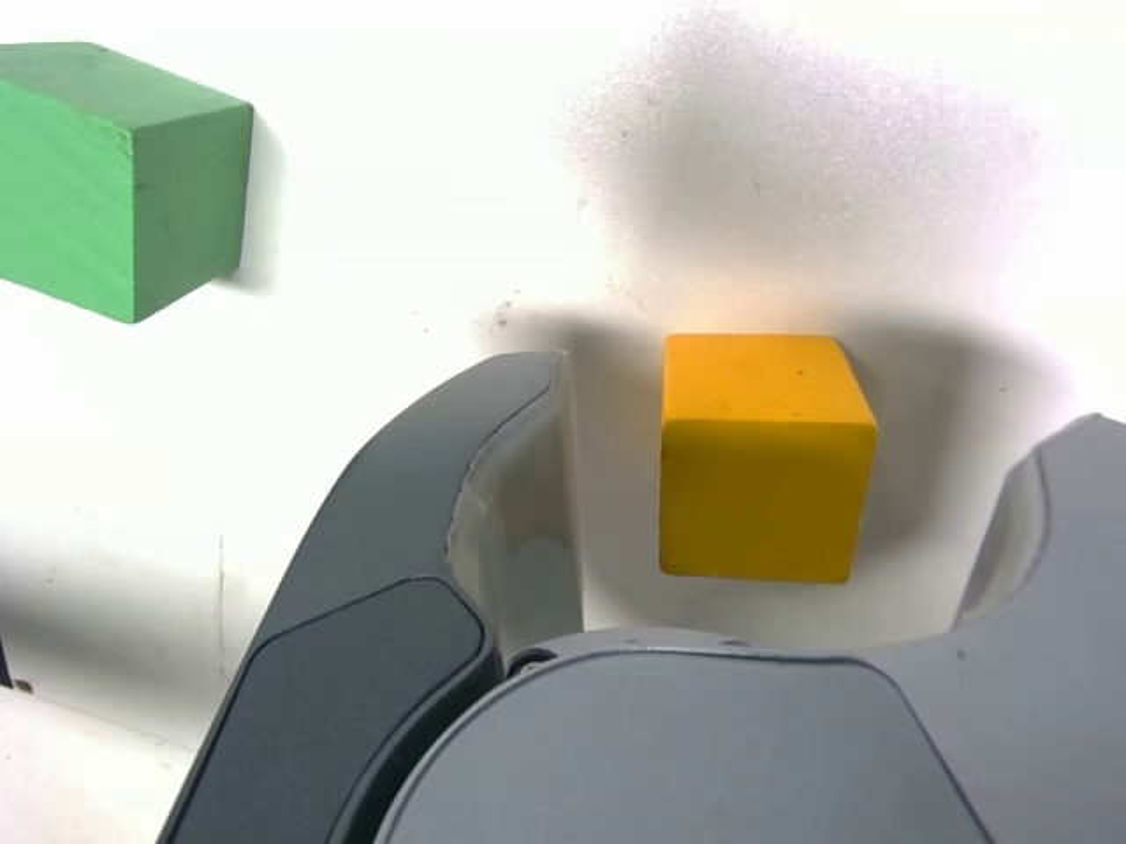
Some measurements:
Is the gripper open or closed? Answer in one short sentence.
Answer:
The gripper is open.
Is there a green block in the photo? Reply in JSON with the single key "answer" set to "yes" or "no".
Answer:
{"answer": "yes"}
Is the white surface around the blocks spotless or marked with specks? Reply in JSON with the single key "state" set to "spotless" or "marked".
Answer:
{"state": "marked"}
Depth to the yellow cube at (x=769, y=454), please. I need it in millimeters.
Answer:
Approx. 118 mm
